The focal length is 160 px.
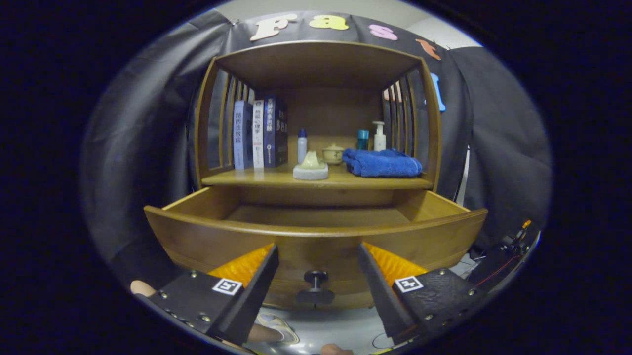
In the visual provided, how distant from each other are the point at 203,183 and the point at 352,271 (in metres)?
0.355

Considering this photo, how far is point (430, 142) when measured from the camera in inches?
11.62

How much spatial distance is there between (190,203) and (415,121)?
573mm

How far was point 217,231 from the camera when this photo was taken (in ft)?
0.443

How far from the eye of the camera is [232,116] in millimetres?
407

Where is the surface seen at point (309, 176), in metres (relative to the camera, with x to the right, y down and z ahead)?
(-0.022, -0.018, 0.319)

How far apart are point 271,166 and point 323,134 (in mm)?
267

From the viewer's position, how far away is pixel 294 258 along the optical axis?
0.465 ft

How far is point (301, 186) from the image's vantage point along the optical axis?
304mm

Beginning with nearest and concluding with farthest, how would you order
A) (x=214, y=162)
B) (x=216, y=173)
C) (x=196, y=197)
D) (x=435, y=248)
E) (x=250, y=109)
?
1. (x=435, y=248)
2. (x=196, y=197)
3. (x=216, y=173)
4. (x=250, y=109)
5. (x=214, y=162)

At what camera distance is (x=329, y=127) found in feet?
1.996

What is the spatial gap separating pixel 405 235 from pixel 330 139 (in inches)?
21.64

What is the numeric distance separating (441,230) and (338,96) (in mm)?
642

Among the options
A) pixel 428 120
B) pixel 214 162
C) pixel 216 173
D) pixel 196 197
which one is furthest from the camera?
pixel 214 162

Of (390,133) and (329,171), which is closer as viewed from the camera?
(329,171)

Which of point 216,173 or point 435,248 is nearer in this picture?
point 435,248

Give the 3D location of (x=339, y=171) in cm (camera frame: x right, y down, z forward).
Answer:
(5.1, -3.9, 42.7)

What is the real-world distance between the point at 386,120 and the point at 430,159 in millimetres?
321

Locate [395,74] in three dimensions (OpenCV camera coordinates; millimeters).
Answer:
(245, -413, 368)

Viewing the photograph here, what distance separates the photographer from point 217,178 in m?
0.328

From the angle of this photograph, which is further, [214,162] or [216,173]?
[214,162]

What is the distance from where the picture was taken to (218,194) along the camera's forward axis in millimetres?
337

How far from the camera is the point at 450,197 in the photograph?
0.778 metres
